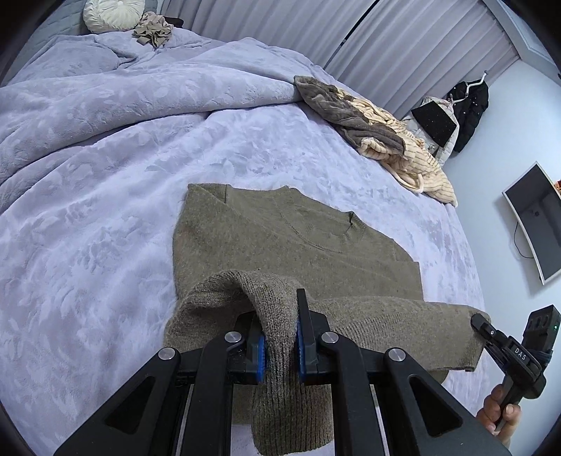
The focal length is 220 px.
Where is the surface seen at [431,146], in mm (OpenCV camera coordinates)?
(1277, -804, 1412)

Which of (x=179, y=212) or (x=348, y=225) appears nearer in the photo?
(x=179, y=212)

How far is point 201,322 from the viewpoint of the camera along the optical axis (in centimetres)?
11.7

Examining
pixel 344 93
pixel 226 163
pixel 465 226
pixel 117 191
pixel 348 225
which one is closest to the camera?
pixel 117 191

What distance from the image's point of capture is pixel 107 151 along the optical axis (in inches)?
8.34

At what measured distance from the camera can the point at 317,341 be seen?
77mm

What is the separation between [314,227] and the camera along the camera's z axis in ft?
1.078

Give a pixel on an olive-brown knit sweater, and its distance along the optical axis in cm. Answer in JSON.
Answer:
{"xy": [281, 239], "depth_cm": 28.0}

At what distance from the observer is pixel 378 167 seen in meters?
0.550

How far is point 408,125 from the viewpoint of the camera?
1477 mm

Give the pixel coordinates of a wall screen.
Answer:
[536,221]

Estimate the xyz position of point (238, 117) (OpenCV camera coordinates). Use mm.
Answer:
(-92, -258, 400)

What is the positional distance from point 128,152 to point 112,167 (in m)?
0.036

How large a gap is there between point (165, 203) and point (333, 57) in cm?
170.0

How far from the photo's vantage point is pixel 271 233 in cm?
27.7

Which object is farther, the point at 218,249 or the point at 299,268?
the point at 299,268

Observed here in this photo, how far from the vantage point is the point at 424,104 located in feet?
4.261

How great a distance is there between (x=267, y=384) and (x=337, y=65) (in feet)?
6.051

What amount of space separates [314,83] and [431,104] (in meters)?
1.512

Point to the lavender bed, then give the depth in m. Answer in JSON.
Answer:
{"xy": [105, 196], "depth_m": 0.198}
